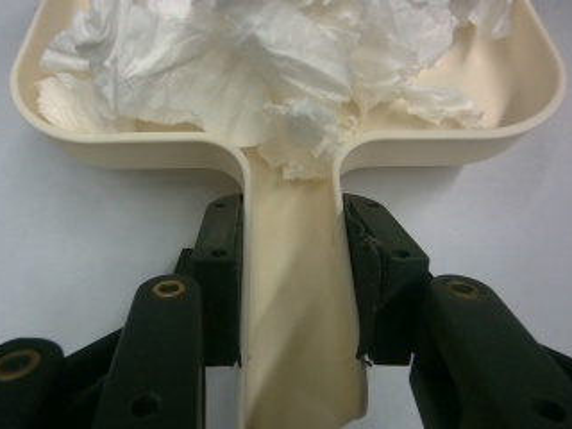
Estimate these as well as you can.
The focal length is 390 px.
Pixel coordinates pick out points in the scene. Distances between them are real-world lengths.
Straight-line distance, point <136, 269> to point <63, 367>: 0.083 m.
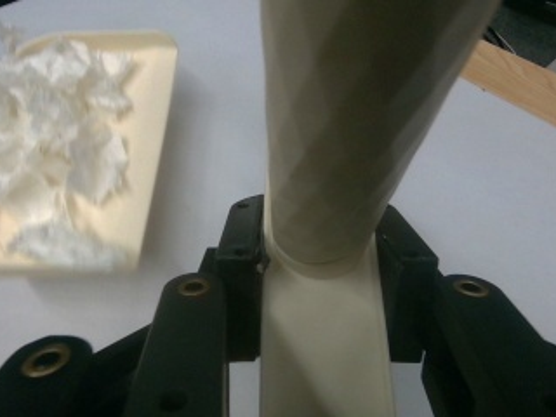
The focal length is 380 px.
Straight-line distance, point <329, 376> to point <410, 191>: 0.201 m.
